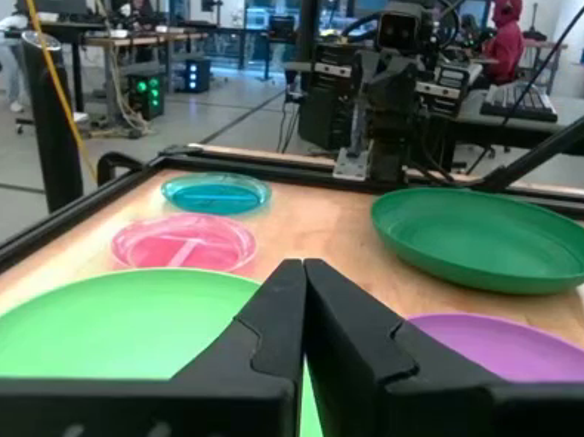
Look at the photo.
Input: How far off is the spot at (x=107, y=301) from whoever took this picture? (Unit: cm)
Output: It's roughly 37.2 cm from the lens.
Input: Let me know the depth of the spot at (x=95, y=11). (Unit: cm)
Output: Depth: 416.9 cm.
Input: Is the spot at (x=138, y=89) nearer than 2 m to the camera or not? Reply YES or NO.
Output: NO.
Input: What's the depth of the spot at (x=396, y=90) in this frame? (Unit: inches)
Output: 21.3 in.
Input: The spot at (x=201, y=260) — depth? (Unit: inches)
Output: Roughly 19.5 in.
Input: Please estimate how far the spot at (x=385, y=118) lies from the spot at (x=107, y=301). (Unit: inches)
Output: About 19.3 in, straight-line.
